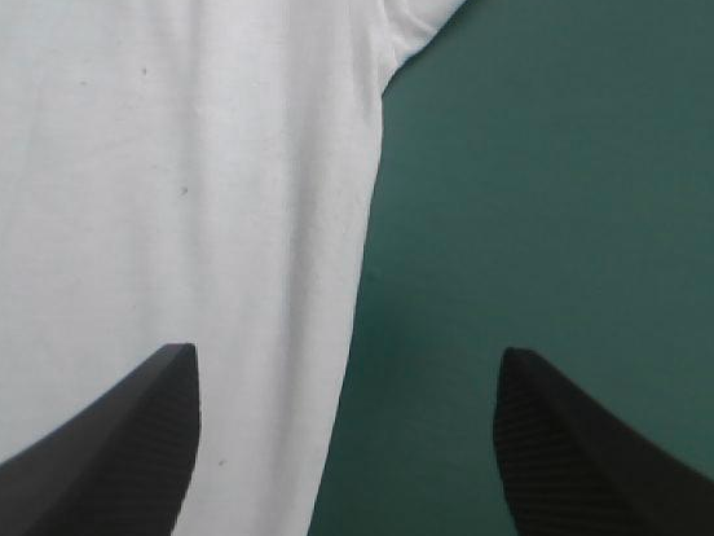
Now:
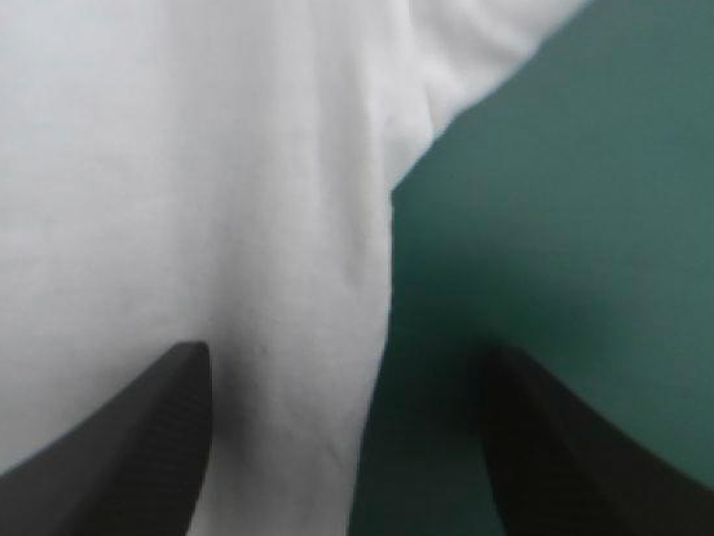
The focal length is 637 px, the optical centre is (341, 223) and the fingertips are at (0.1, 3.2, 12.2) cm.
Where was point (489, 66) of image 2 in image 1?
[418, 38]
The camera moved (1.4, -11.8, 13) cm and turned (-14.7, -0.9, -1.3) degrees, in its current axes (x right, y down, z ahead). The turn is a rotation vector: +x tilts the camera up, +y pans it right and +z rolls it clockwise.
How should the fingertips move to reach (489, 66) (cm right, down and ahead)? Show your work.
In image 1: (418, 38)
Lens distortion: small
Without the rotation = (418, 38) rotated by (14.7, 0.9, 1.3) degrees = (445, -157)
Shift in y = -157 - 66 = -223 px
Pixels from centre = -157 - 223 = -380 px
Depth = (focal length * move down - pixels from centre * move ahead) / shift = (637 * (-11.8) - (-380) * 13) / (-223) = (-7516.6 - (-4940)) / (-223) = -2576.6 / (-223) = 11.6 cm
Right of the camera = (x - centre x) * depth / focal length = (489 - 341) * 11.6 / 637 = 2.7 cm
Down from the camera = (y - centre y) * depth / focal length = (66 - 223) * 11.6 / 637 = -2.9 cm
Offset = (right, down, depth) - fingertips = (2.7, -2.9, 11.6) - (0.1, 3.2, 12.2) = (2.6, -6.1, -0.6) cm
Between the fingers? no
